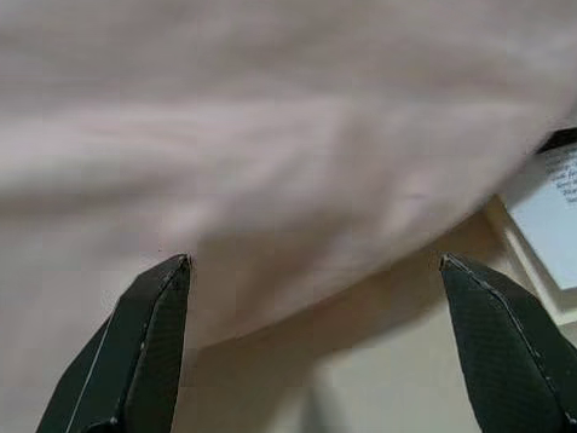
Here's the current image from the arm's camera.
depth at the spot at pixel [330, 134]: 0.143 m
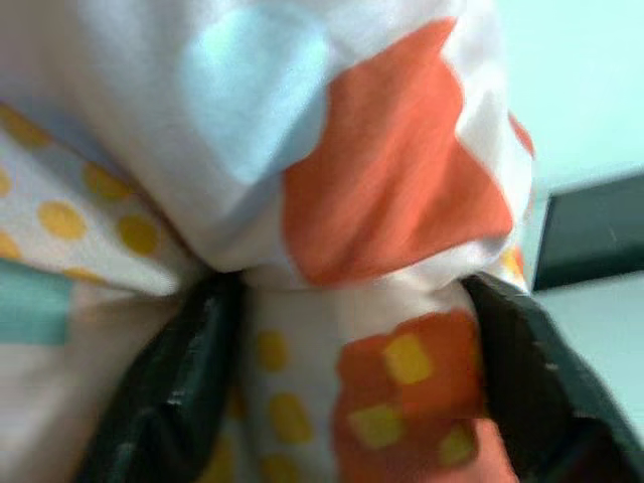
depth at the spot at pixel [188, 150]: 0.069 m
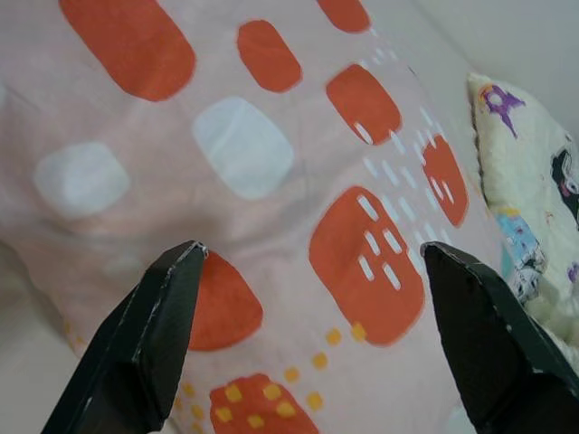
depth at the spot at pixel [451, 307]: 0.093 m
